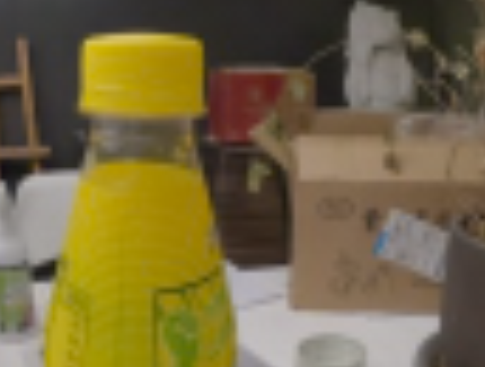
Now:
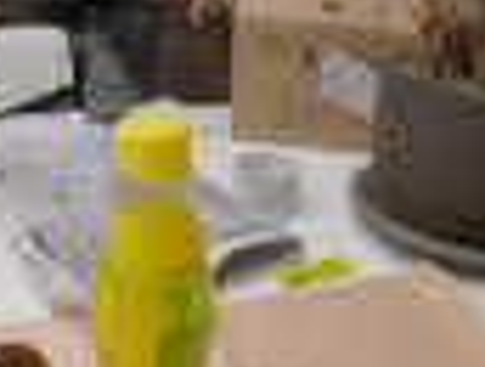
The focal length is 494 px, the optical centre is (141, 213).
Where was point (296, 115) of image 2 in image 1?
[357, 281]
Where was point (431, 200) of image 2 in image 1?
out of view
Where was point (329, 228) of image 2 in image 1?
out of view
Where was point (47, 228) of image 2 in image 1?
out of view
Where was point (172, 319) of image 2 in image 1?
out of view
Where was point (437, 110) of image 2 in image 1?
out of view
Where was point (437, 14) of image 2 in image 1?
out of view
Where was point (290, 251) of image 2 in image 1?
out of view
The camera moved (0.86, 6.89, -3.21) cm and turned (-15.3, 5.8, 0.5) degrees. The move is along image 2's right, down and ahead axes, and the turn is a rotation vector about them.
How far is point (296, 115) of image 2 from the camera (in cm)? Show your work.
Match in image 1: (357, 281)
Lens distortion: too large to triangulate
Depth ≈ 79.3 cm
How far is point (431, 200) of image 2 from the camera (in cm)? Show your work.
Match in image 1: out of view, so can't triangulate
Depth ≈ 48.5 cm
